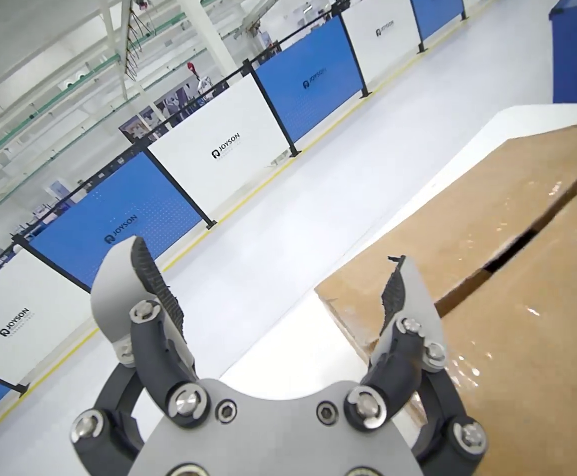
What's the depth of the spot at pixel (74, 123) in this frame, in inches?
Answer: Close to 267.8 in.
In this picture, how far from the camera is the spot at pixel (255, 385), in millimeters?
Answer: Somewhere near 394 mm.
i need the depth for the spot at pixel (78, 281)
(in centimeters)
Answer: 228.3 cm from the camera.
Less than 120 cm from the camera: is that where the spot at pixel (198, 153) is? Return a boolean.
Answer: false
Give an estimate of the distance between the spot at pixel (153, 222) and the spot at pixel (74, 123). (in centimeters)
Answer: It's about 755.9 cm.
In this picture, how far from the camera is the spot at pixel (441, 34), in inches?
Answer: That's 149.0 in.
